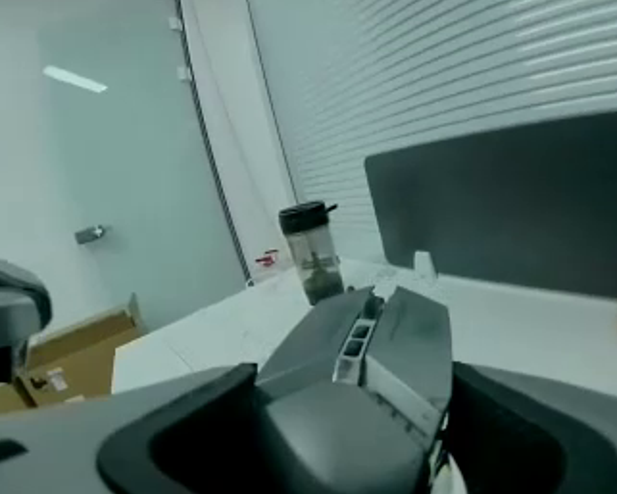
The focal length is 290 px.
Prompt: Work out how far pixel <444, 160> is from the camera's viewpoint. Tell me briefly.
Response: Along the camera's viewing axis, pixel <444, 160> is 41.2cm out.

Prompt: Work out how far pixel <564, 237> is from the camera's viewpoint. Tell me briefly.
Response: Along the camera's viewing axis, pixel <564, 237> is 29.8cm out.

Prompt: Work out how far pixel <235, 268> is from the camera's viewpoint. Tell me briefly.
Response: Along the camera's viewing axis, pixel <235, 268> is 184.3cm out.

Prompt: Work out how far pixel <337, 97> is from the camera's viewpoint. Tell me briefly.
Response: Along the camera's viewing axis, pixel <337, 97> is 60.9cm out.

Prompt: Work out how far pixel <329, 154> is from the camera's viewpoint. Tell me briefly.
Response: Along the camera's viewing axis, pixel <329, 154> is 70.4cm out.

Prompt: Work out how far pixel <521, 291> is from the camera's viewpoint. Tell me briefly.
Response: Along the camera's viewing axis, pixel <521, 291> is 37.8cm out.

